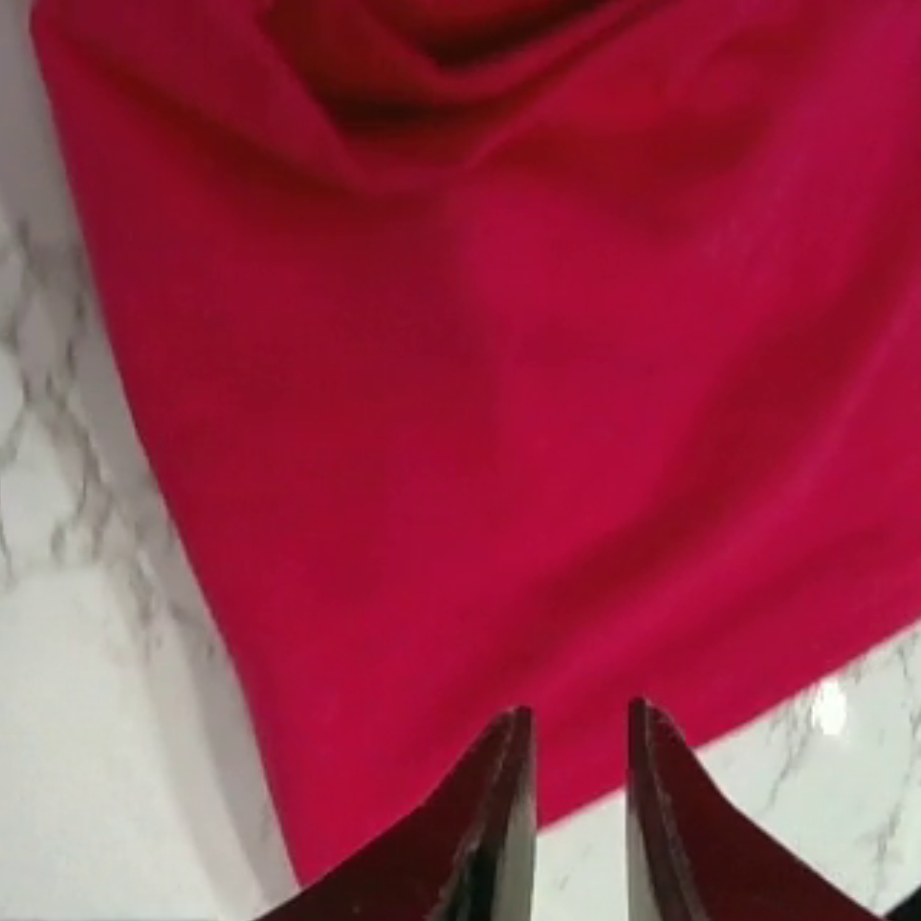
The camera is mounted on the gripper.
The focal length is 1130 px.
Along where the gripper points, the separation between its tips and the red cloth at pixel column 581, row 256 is 0.088 m.
